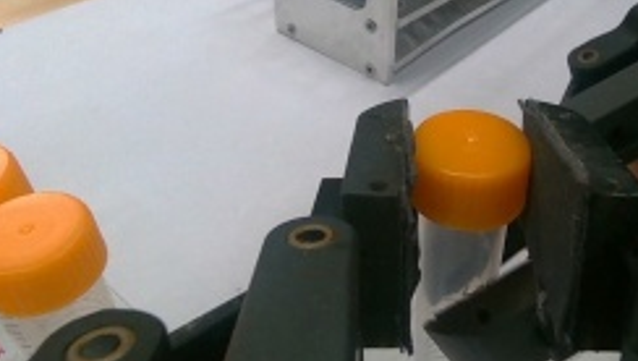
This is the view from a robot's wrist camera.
What distance separates the point at column 43, row 168 from the camera? Answer: Approx. 0.308 meters.
How long would a straight line from the point at column 22, row 71 to the point at column 163, row 262 be? Answer: Approx. 0.192 meters.
The point at column 163, row 262 — depth? Answer: Approx. 0.259 meters.
How far does the point at column 281, row 200 sit from the point at column 406, row 147? Answer: Approx. 0.199 meters.
From where the camera stands, is the point at column 281, row 200 or the point at column 406, row 147 closer? Answer: The point at column 406, row 147.
What is the distance between the camera and the point at column 155, row 1? Answer: Approx. 0.440 meters.
Camera-to-point at column 613, row 223 range? Answer: Approx. 0.069 meters.
